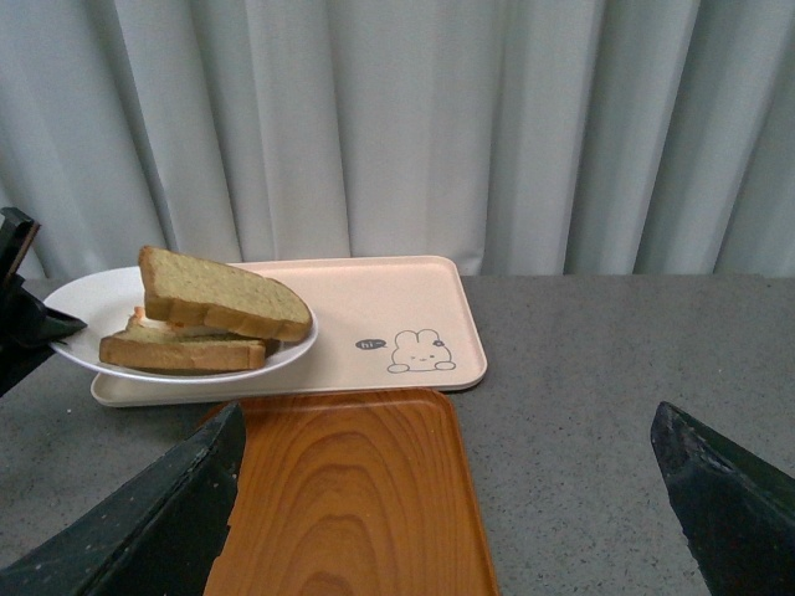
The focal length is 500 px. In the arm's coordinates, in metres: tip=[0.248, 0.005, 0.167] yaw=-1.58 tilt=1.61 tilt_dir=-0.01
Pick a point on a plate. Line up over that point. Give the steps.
Plate: pixel (95, 304)
Going straight down, the gripper lands: below the picture
Offset right in the picture ≈ -0.283 m
Offset up in the picture ≈ 0.303 m
Picture right, in the arm's axes = (cos(yaw), sin(yaw)) = (cos(-1.58), sin(-1.58)) = (-0.009, -1.000)
Picture up, in the arm's axes = (-sin(yaw), cos(yaw)) = (1.000, -0.009)
Move = offset right × picture right + offset up × picture up = -0.283 × (-0.009, -1.000) + 0.303 × (1.000, -0.009) = (0.306, 0.280) m
New position = tip + move = (0.248, 0.005) + (0.306, 0.280) = (0.554, 0.285) m
Distance to move = √(0.306² + 0.280²) = 0.415 m
Lined up to begin with (within 0.02 m)? 0.415 ≥ 0.02, so no
